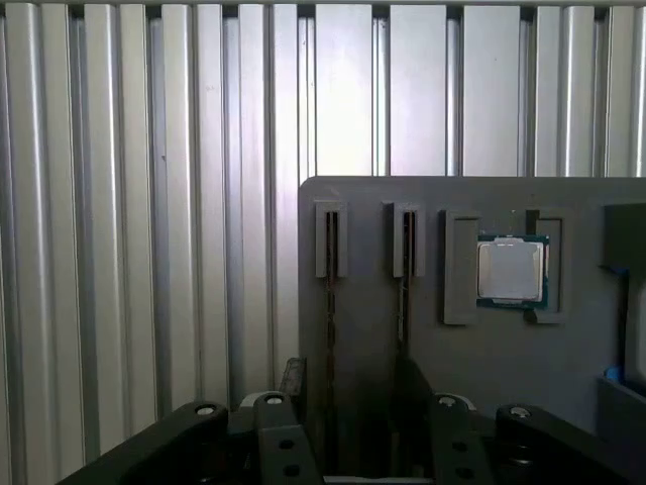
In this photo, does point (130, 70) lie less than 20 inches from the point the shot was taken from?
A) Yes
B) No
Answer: A)
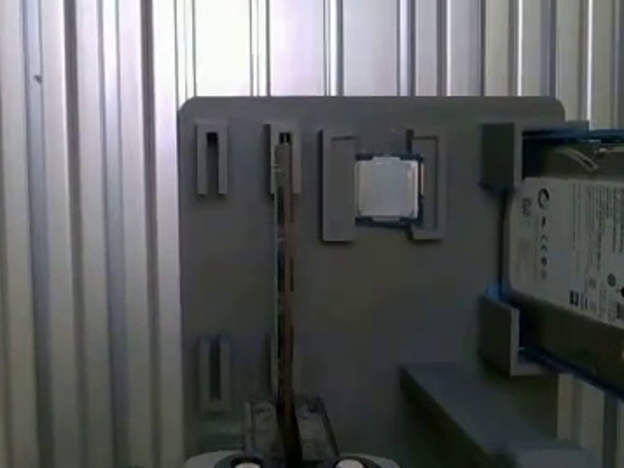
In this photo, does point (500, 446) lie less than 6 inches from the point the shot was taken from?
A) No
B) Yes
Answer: A)
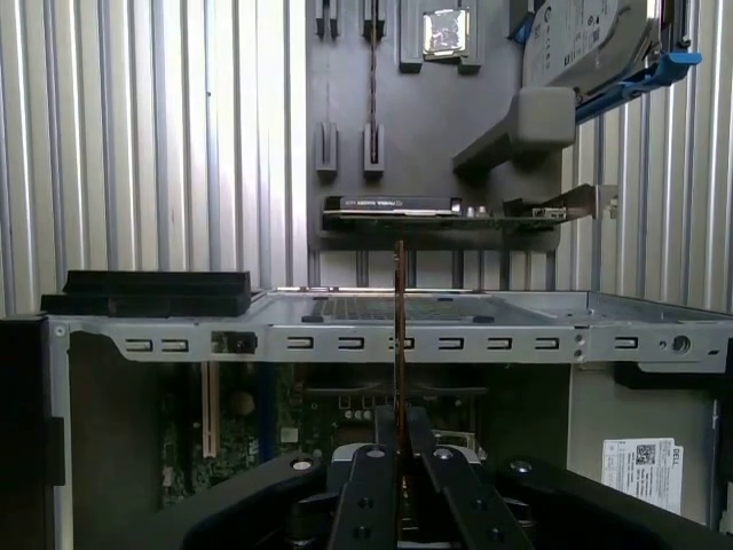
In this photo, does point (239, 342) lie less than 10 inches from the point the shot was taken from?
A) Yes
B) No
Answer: A)
